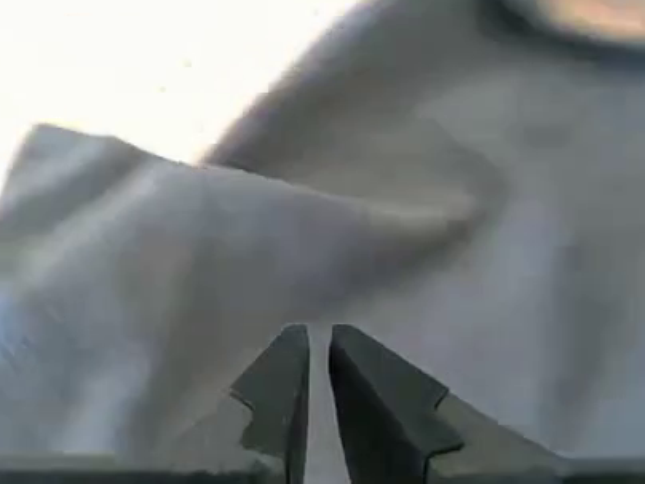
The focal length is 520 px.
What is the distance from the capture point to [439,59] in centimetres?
30.6

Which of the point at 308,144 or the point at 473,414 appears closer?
the point at 473,414

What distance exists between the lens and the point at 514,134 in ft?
0.963

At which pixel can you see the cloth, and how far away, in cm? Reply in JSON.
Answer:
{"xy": [235, 238], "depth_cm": 22.8}

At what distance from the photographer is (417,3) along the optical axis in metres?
0.306

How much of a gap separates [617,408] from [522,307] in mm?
58

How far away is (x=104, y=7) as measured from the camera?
0.309m

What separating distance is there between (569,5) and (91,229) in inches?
11.62

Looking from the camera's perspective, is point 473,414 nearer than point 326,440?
Yes

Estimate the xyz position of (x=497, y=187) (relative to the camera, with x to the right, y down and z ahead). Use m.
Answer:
(0.089, -0.028, 0.277)

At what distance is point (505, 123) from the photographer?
0.296 m

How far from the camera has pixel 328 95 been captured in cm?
28.8

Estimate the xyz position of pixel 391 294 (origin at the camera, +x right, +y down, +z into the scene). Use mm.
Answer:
(32, 25, 249)

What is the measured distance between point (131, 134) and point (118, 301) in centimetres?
10.9

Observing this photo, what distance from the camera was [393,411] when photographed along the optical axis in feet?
0.227

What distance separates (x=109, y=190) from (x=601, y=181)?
0.247 m

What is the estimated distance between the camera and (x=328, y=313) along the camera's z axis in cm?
23.5

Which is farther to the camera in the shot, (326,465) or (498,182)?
(498,182)
